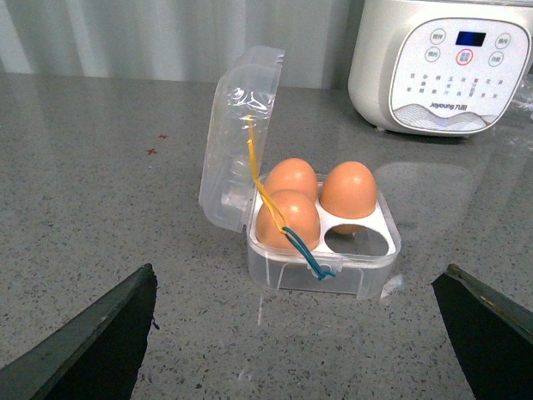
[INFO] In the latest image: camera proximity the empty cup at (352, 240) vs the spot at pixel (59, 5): empty cup at (352, 240)
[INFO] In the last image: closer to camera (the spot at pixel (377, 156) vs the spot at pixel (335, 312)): spot at pixel (335, 312)
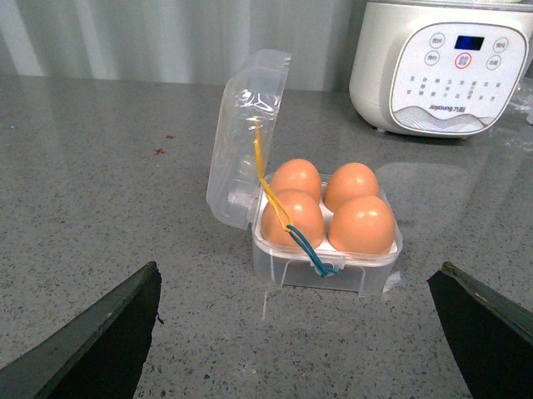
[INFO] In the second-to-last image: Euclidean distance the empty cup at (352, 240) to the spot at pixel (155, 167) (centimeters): 22
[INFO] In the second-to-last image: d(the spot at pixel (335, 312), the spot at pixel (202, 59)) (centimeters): 60
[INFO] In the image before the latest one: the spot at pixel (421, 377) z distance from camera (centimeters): 18
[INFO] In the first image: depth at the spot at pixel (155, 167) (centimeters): 37
